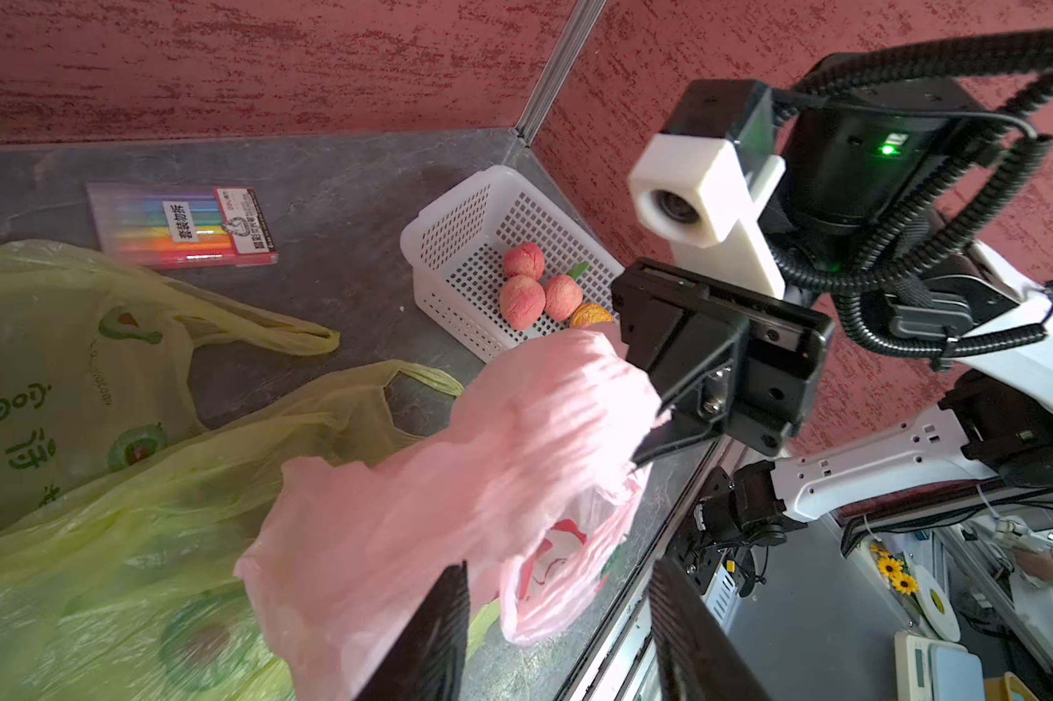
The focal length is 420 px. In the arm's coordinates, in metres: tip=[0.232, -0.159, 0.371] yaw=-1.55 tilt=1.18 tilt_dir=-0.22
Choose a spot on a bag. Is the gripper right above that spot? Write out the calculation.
Bag: pixel (83, 332)
Where the gripper would land: (336, 654)
Error right in the picture ≈ -0.244 m
Error up in the picture ≈ 0.187 m
Picture right, in the arm's axes = (cos(yaw), sin(yaw)) = (cos(-1.55), sin(-1.55)) = (0.021, -1.000)
Picture up, in the arm's axes = (-sin(yaw), cos(yaw)) = (1.000, 0.021)
Move = error right × picture right + error up × picture up = -0.244 × (0.021, -1.000) + 0.187 × (1.000, 0.021) = (0.182, 0.248) m
Goal = tip + move = (0.232, -0.159) + (0.182, 0.248) = (0.414, 0.089) m
Length of the move = √(0.182² + 0.248²) = 0.308 m
Lined up (within 0.02 m)? 0.308 ≥ 0.02, so no
